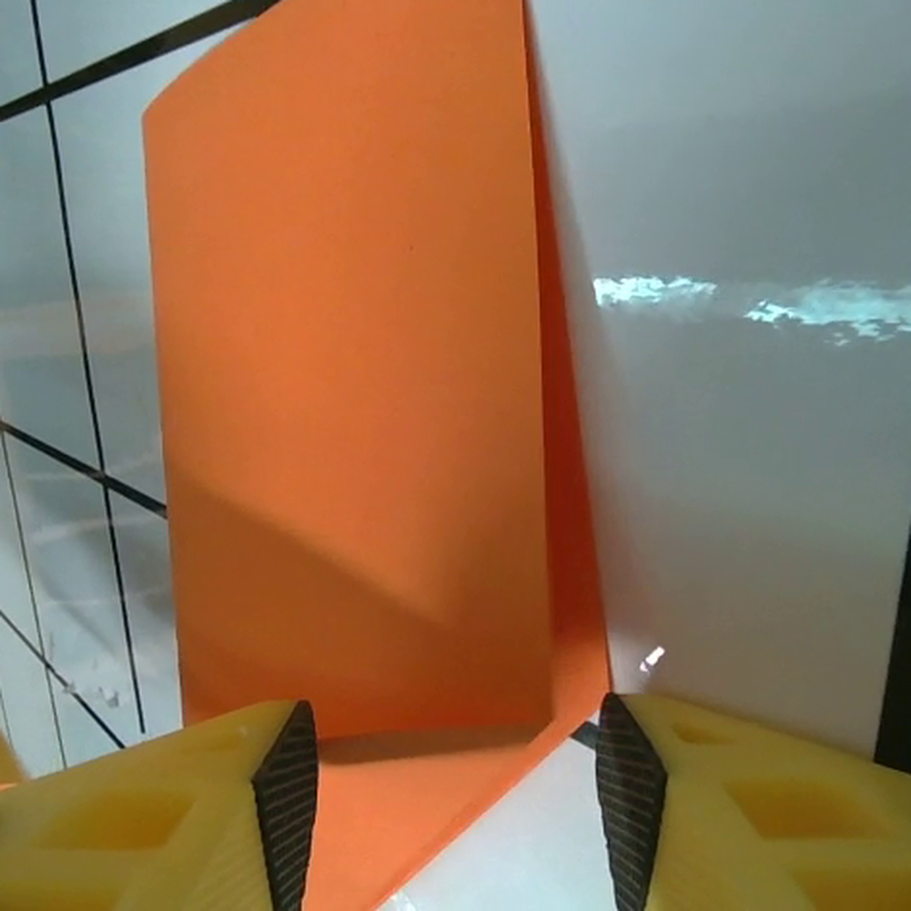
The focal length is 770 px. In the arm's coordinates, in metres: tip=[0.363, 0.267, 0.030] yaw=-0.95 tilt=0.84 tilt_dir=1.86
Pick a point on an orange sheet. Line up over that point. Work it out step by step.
Orange sheet: pixel (383, 548)
Going straight down, the gripper lands at: (520, 701)
Error right in the picture ≈ -0.027 m
Error up in the picture ≈ 0.016 m
Picture right, in the arm's axes = (cos(yaw), sin(yaw)) = (cos(-0.95), sin(-0.95)) = (0.582, -0.813)
Picture up, in the arm's axes = (-sin(yaw), cos(yaw)) = (0.813, 0.582)
Move = error right × picture right + error up × picture up = -0.027 × (0.582, -0.813) + 0.016 × (0.813, 0.582) = (-0.003, 0.031) m
Target = tip + move = (0.363, 0.267) + (-0.003, 0.031) = (0.360, 0.298) m
Length of the move = √((-0.003)² + 0.031²) = 0.031 m
Already lined up (within 0.02 m)? 0.031 ≥ 0.02, so no
